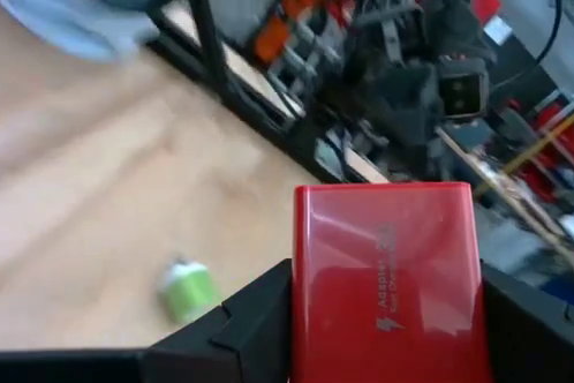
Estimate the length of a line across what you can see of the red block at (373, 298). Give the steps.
Actual span ≈ 4.3 cm
Opposite edges: (292, 298), (482, 298)
Apparent span = 482 − 292 = 190 px
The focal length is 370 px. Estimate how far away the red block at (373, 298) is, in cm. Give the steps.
Distance = focal length × actual span ÷ apparent span = 370 × 4.3 ÷ 190 = 8.4 cm
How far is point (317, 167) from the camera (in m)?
0.573
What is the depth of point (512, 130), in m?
2.738
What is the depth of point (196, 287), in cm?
27.8
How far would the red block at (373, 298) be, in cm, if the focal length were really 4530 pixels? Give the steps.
Distance = focal length × actual span ÷ apparent span = 4530 × 4.3 ÷ 190 = 102.5 cm
